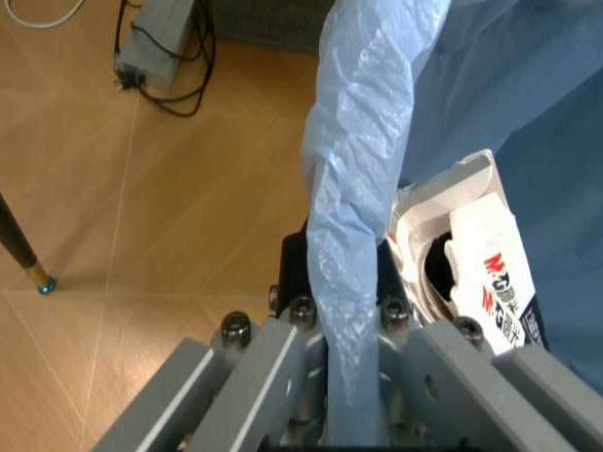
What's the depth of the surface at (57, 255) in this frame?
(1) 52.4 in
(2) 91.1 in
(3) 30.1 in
(3)
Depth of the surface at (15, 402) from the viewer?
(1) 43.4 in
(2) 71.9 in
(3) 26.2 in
(3)
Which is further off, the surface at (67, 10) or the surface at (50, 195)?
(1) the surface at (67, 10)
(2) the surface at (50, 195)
(1)
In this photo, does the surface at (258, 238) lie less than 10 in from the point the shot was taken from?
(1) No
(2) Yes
(1)
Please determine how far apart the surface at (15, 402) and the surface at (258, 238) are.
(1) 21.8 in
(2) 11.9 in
(1)
